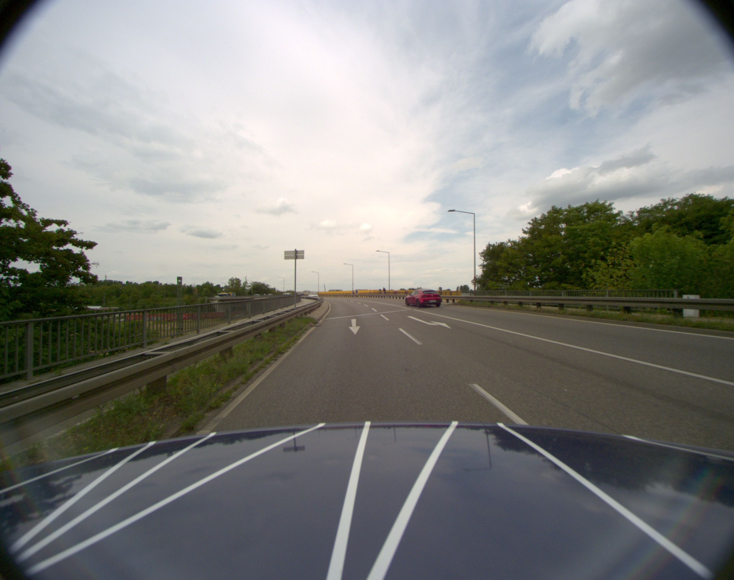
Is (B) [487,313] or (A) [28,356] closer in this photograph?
(A) [28,356]

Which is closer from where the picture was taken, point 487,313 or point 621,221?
point 487,313

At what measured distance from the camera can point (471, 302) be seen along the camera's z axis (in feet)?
59.0

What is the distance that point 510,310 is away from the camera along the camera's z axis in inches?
516

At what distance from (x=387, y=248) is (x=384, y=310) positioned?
34.6 m

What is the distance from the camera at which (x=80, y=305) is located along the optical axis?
7.14 m

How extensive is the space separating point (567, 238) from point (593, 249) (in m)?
5.91

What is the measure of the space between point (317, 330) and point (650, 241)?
14325mm

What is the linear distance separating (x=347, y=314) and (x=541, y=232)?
18335 mm

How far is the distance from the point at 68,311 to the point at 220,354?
18.3 feet

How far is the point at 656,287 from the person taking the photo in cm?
1041

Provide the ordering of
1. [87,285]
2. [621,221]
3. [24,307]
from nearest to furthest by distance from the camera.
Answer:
1. [24,307]
2. [87,285]
3. [621,221]

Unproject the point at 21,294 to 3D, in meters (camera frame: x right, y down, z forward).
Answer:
(-8.83, 0.03, 6.55)

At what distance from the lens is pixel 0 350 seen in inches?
195

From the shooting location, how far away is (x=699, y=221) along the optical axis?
19.0 metres

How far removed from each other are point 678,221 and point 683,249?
14809mm

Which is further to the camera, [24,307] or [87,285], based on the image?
[87,285]

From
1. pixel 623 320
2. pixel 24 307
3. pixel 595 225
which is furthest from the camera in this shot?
pixel 595 225

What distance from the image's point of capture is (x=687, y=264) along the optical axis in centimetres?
1071

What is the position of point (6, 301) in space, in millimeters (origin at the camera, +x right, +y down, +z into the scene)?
(-8731, 199, 6225)

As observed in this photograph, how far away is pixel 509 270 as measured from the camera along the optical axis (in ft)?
82.1

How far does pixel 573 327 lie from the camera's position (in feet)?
25.9

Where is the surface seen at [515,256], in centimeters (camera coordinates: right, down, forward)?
(1259, -315, 2213)
